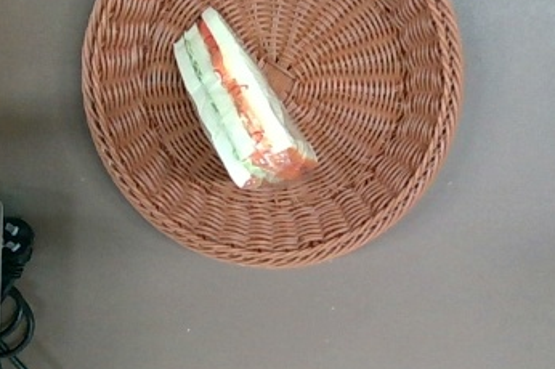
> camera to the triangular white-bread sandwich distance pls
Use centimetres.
42.7 centimeters
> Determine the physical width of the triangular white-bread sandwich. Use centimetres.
5.6 centimeters
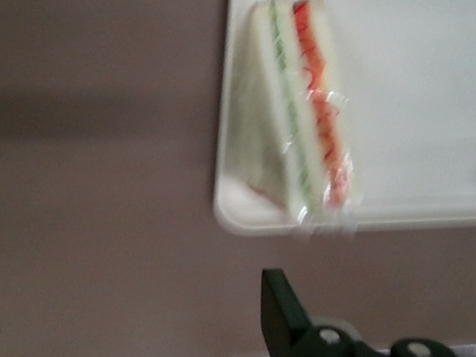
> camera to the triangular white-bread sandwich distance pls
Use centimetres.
27.7 centimeters
